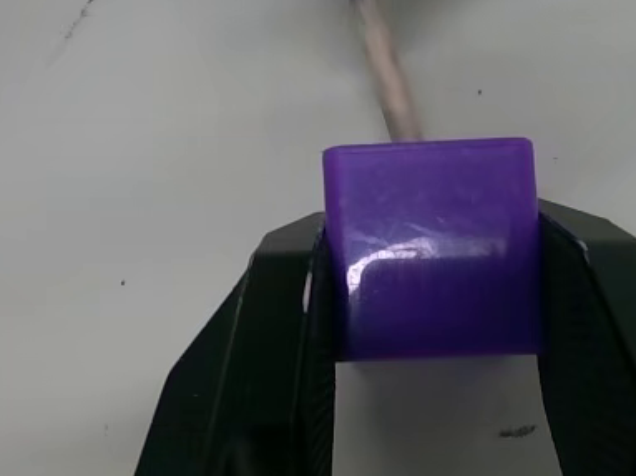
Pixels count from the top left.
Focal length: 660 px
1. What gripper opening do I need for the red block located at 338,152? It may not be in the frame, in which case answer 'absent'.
absent
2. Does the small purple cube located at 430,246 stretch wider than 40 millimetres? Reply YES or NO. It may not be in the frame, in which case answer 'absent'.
NO
